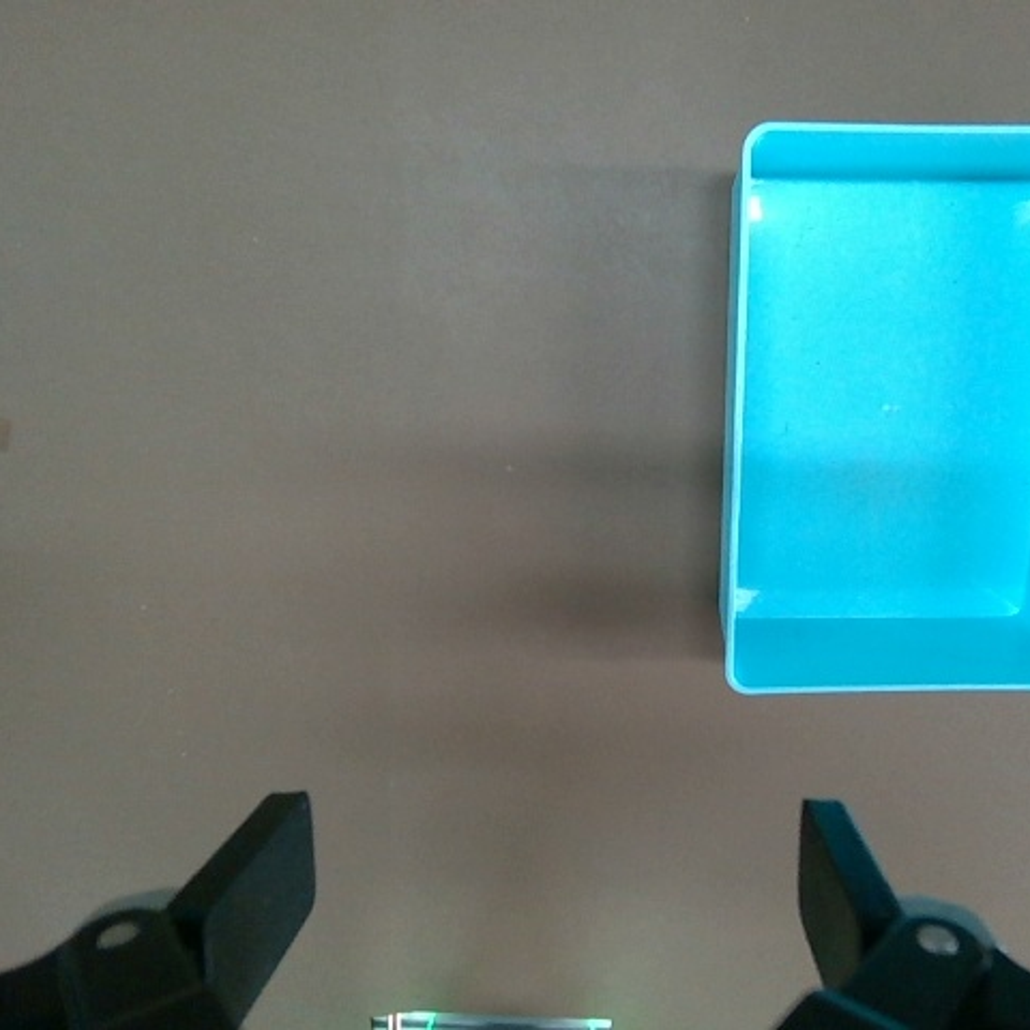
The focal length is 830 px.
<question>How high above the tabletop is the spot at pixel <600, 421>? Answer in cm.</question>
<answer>0 cm</answer>
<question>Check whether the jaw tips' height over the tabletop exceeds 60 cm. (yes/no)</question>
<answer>No</answer>
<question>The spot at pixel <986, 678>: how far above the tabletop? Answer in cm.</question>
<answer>9 cm</answer>
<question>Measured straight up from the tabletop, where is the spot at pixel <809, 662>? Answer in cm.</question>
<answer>6 cm</answer>
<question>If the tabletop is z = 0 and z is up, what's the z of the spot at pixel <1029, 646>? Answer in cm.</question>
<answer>5 cm</answer>
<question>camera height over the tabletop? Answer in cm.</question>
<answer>57 cm</answer>
